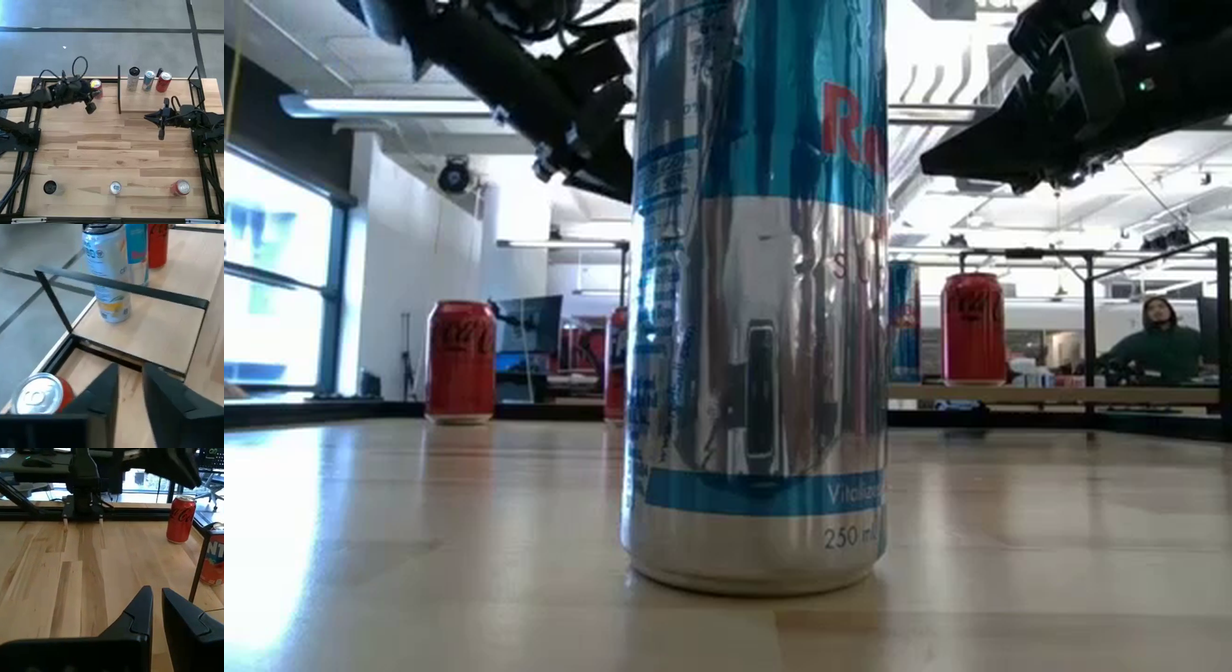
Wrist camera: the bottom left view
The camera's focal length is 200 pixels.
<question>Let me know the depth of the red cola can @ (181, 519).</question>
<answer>Roughly 540 millimeters</answer>
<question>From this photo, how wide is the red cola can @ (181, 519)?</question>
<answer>Roughly 62 millimeters</answer>
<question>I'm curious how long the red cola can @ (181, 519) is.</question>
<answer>Roughly 133 millimeters</answer>
